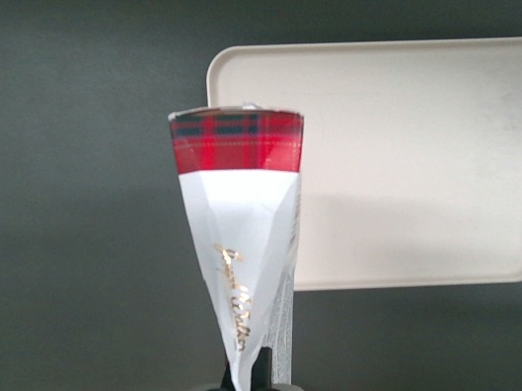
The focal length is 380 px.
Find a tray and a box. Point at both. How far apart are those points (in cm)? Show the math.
Tray: at (422, 158), depth ≈ 42.4 cm
Box: at (240, 268), depth ≈ 12.2 cm
Offset in the image plane ≈ 20.2 cm
Depth offset = 42.4 - 12.2 = 30.2 cm
Total distance = √(offset in the image plane² + depth offset²) = √(20.2² + 30.2²) = 36.3 cm
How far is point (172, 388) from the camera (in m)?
0.48
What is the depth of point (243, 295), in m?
0.12
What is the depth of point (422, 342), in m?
0.47
